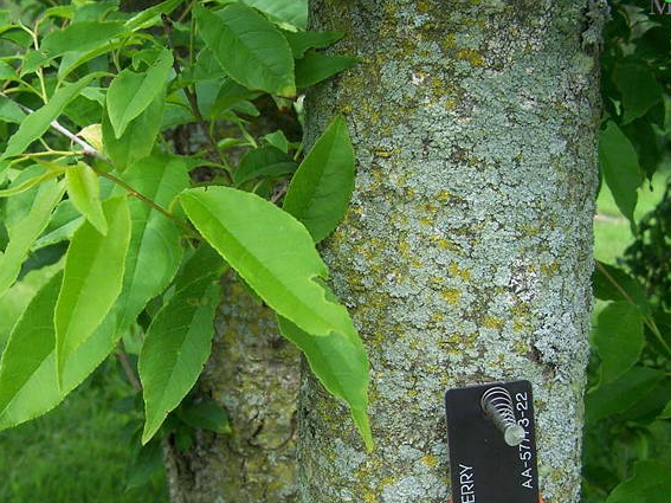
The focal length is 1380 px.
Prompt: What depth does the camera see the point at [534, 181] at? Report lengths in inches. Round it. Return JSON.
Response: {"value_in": 19}

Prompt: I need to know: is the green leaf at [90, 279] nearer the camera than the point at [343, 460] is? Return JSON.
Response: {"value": true}

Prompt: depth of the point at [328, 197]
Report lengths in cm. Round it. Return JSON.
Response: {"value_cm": 47}

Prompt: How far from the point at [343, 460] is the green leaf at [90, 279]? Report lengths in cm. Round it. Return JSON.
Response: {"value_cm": 15}

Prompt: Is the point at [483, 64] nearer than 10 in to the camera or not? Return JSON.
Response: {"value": false}

